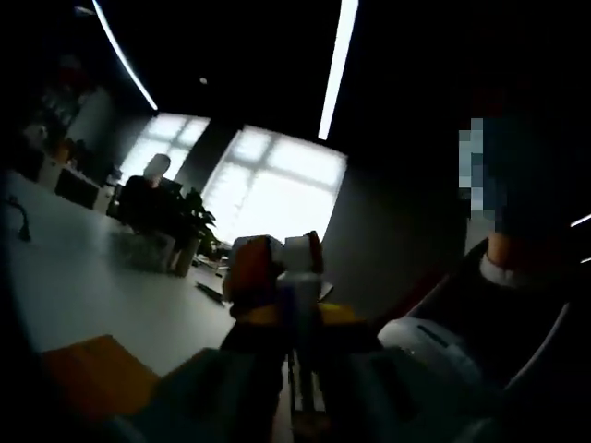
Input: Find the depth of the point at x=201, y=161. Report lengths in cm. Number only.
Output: 277.8
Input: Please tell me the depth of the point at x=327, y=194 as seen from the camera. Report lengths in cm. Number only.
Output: 271.9
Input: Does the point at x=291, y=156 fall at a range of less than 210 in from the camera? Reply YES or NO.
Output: YES
